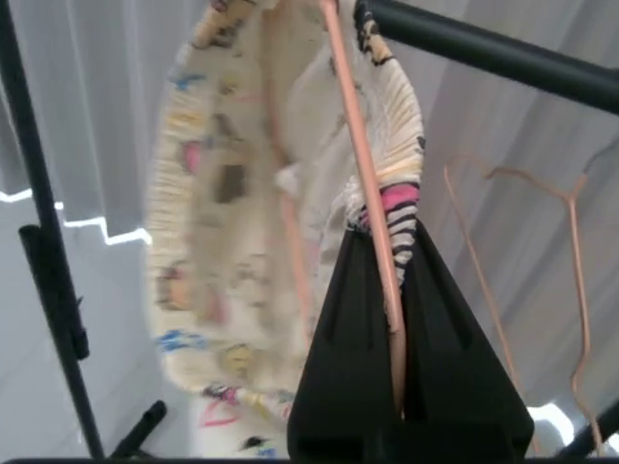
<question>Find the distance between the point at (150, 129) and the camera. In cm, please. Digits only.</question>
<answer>124.6</answer>
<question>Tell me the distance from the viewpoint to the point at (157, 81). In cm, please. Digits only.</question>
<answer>114.5</answer>
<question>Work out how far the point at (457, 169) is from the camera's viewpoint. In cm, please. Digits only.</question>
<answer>98.4</answer>
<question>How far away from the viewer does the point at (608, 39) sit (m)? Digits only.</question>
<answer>0.728</answer>
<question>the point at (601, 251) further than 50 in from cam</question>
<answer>no</answer>
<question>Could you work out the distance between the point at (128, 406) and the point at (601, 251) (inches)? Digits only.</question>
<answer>50.5</answer>
